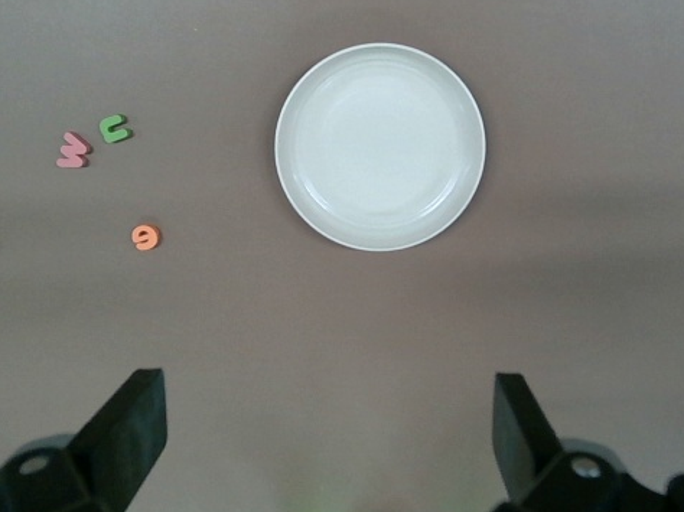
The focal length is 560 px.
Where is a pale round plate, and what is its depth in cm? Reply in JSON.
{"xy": [378, 136], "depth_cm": 54.4}
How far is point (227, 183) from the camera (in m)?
0.558
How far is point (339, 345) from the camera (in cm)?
59.4
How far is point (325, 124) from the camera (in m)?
0.540
